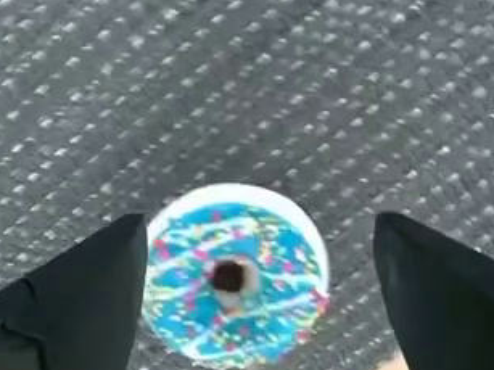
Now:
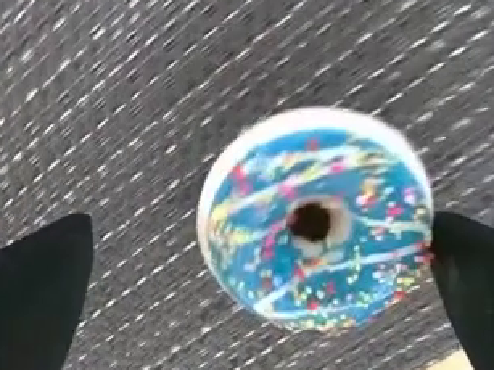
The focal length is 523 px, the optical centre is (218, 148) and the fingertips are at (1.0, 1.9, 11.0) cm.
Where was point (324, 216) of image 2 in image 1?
[239, 271]
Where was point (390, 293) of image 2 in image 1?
[293, 334]
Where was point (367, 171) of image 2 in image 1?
[263, 236]
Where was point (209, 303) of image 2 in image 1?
[145, 347]
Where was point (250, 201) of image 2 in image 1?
[170, 265]
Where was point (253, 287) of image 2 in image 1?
[179, 334]
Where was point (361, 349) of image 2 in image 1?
out of view
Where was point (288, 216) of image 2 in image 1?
[207, 273]
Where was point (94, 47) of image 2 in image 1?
[41, 133]
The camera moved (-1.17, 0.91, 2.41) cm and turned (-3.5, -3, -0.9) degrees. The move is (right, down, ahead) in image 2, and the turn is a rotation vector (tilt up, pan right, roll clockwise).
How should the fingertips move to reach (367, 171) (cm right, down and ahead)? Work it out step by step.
In image 1: (263, 236)
Lens distortion: small
With the camera's turn undone = (263, 236) rotated by (3.5, 3, 0.9) degrees = (289, 205)
Parallax in x = 289 - 367 = -78 px
Pixels from centre = 289 - 218 = 71 px
Depth = (focal length * move right - pixels from centre * move ahead) / parallax = (523 * (-1.17) - 71 * 2.41) / (-78) = (-611.91 - 171.11) / (-78) = -783.02 / (-78) = 10.0 cm
Right of the camera = (x - centre x) * depth / focal length = (367 - 218) * 10.0 / 523 = 2.8 cm
Down from the camera = (y - centre y) * depth / focal length = (171 - 148) * 10.0 / 523 = 0.4 cm
Offset = (right, down, depth) - fingertips = (2.8, 0.4, 10.0) - (1.0, 1.9, 11.0) = (1.8, -1.5, -1.0) cm
Between the fingers? maybe
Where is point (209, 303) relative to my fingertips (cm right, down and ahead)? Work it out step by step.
In image 1: (145, 347)
Lens distortion: small
With the camera's turn undone = (145, 347) rotated by (3.5, 3, 0.9) degrees = (171, 309)
Parallax in x = 171 - 209 = -38 px
Pixels from centre = 171 - 218 = -47 px
Depth = (focal length * move right - pixels from centre * move ahead) / parallax = (523 * (-1.17) - (-47) * 2.41) / (-38) = (-611.91 - (-113.27)) / (-38) = -498.64 / (-38) = 13.1 cm
Right of the camera = (x - centre x) * depth / focal length = (209 - 218) * 13.1 / 523 = -0.2 cm
Down from the camera = (y - centre y) * depth / focal length = (303 - 148) * 13.1 / 523 = 3.9 cm
Offset = (right, down, depth) - fingertips = (-0.2, 3.9, 13.1) - (1.0, 1.9, 11.0) = (-1.2, 2.0, 2.1) cm
Between the fingers? no
